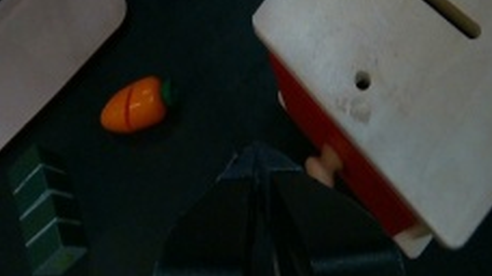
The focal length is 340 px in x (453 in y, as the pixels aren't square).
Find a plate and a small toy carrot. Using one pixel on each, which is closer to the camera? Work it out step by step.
Plate: at (42, 31), depth ≈ 41.5 cm
Small toy carrot: at (143, 104), depth ≈ 32.2 cm
Comparison: 32.2 < 41.5
Answer: small toy carrot
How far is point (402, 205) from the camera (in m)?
0.176
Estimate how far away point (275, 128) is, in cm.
31.2
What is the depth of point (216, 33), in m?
0.354
